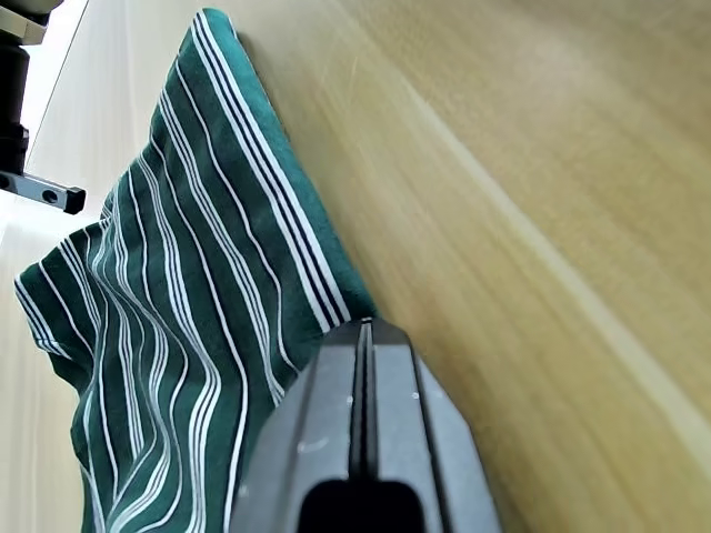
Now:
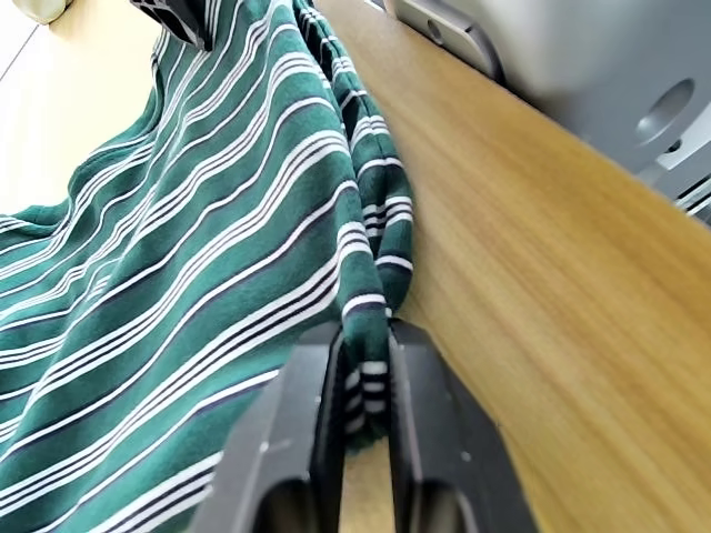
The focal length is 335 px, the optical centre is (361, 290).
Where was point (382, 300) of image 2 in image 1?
moved
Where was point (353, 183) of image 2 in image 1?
moved
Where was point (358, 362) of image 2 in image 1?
moved
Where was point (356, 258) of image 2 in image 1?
moved
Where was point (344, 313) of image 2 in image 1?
moved
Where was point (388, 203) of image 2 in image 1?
moved
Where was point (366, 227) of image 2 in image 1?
moved
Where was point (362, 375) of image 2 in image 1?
moved
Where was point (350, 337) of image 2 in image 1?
moved
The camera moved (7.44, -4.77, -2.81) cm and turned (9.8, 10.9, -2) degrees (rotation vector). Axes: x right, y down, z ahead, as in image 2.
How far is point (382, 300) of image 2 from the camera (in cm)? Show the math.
In image 1: it moved, so can't triangulate
Depth by eye ~ 8.4 cm
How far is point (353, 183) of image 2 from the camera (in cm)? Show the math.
In image 1: it moved, so can't triangulate
Depth by eye ~ 10.1 cm
